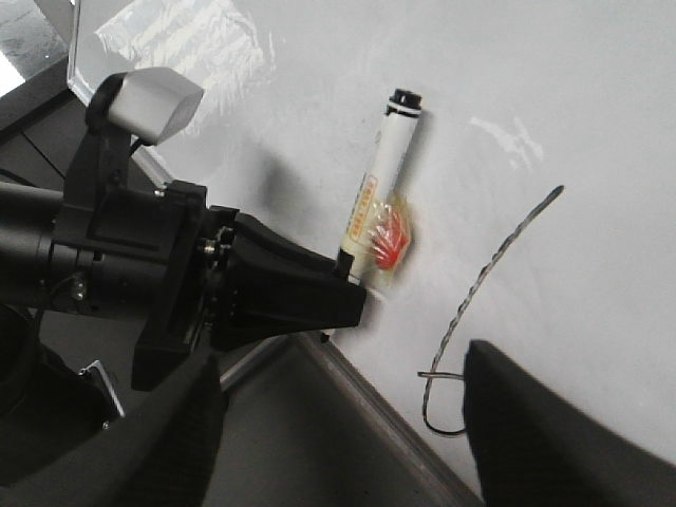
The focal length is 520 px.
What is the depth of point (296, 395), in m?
0.32
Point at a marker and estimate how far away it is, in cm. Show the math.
Location: (402, 113)
Endpoints: (348, 275), (409, 91)
Size in the image = sqrt((409 - 348)**2 + (275 - 91)**2) = 194 px
Physical size ~ 9.6 cm
Depth = focal length * physical size / size in the image = 520 * 9.6 / 194 = 25.7 cm
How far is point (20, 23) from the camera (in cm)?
100.1
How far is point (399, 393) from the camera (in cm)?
26.9
